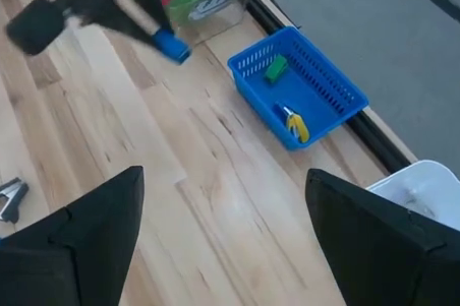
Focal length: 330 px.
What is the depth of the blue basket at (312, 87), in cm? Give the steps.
Actual size ≈ 15.6 cm
Edge pixels: (258, 41), (331, 129)
Apparent size = √((331 - 258)² + (129 - 41)²) = 114 px
Depth = focal length × actual size / apparent size = 330 × 15.6 / 114 = 45.2 cm
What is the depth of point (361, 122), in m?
0.444
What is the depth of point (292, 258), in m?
0.384
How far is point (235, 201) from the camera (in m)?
0.416
